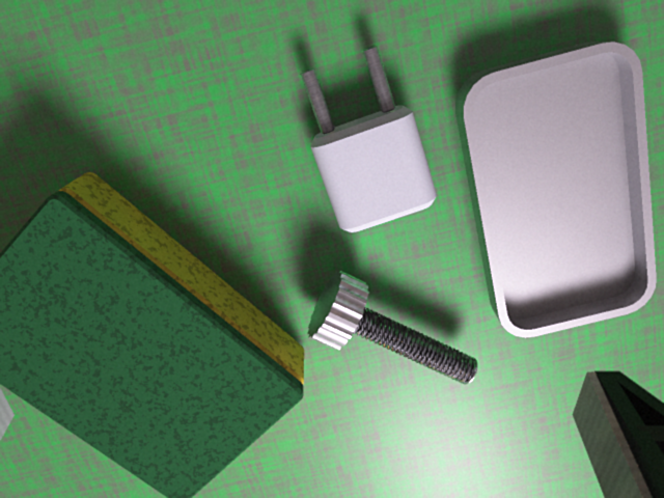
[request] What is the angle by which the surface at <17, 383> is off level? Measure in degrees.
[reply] 0
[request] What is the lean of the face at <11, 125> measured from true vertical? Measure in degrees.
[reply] 90
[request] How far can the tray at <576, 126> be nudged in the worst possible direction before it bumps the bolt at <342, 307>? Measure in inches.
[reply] 0.6
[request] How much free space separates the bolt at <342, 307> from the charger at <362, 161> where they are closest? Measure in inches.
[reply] 0.5
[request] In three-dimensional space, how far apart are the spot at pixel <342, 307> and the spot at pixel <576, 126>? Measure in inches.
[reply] 3.6
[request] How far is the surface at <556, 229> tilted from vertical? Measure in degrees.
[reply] 90
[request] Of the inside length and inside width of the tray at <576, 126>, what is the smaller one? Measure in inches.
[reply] 1.8
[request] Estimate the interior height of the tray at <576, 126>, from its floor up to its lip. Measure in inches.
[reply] 0.3
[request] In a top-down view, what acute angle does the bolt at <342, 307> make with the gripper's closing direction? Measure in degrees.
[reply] 29
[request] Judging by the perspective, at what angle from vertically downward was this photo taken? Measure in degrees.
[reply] 21
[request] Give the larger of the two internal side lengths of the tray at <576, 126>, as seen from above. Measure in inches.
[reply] 3.3
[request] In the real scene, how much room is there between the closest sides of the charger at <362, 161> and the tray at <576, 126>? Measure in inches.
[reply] 0.5
